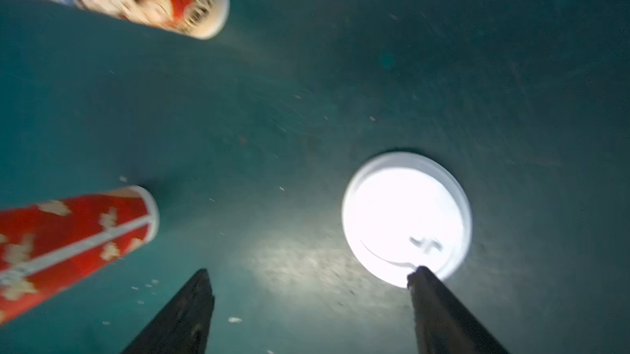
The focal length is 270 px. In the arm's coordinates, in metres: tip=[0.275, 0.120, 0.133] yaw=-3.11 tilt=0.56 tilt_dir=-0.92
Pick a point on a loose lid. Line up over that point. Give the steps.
Loose lid: pixel (407, 219)
Spot straight below the gripper: (359, 208)
Offset right in the image: about 0.033 m
Offset up in the image: about -0.003 m
Image right, in the arm's axes = (cos(yaw), sin(yaw)) = (cos(-3.11), sin(-3.11)) = (-1.000, -0.032)
Image up, in the arm's axes = (-sin(yaw), cos(yaw)) = (0.032, -1.000)
Move = offset right * image right + offset up * image up = 0.033 * (-1.000, -0.032) + (-0.003) * (0.032, -1.000) = (-0.033, 0.002) m
Target = tip + move = (0.275, 0.120) + (-0.033, 0.002) = (0.242, 0.122) m
Distance to move = sqrt((-0.033)^2 + 0.002^2) = 0.033 m
Lined up before moving (within 0.02 m)? 0.033 >= 0.02, so no
